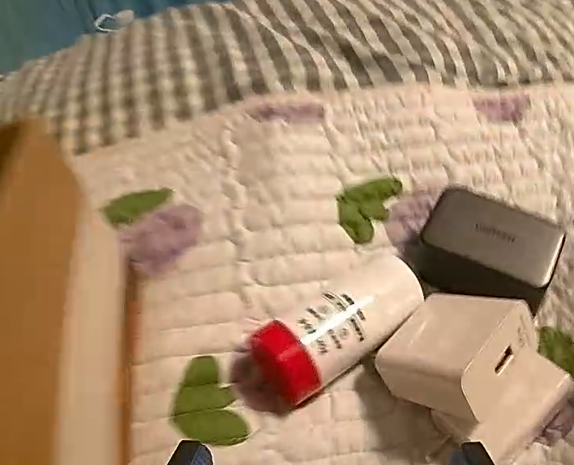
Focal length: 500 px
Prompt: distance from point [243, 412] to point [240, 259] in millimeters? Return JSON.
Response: {"answer_mm": 76}

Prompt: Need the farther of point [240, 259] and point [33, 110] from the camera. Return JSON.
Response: {"answer": "point [33, 110]"}

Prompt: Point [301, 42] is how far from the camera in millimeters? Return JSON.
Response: {"answer_mm": 364}

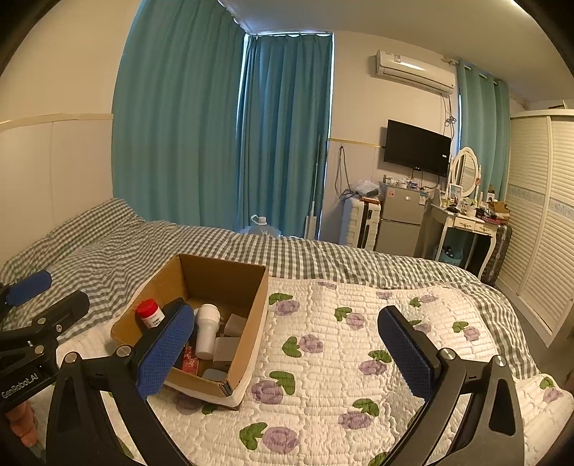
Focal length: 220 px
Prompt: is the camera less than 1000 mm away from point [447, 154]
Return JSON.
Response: {"answer": false}

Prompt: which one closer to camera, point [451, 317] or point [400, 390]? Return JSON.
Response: {"answer": "point [400, 390]"}

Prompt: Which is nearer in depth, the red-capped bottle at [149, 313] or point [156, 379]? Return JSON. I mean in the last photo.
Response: {"answer": "point [156, 379]"}

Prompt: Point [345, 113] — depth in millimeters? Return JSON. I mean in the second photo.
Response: {"answer_mm": 1900}

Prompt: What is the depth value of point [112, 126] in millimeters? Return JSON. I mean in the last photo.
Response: {"answer_mm": 680}

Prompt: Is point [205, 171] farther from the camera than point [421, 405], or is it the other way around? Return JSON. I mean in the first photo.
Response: {"answer": "point [205, 171]"}

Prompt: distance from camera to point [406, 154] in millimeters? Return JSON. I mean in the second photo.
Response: {"answer_mm": 1821}

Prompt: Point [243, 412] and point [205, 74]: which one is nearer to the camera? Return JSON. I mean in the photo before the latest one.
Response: {"answer": "point [243, 412]"}

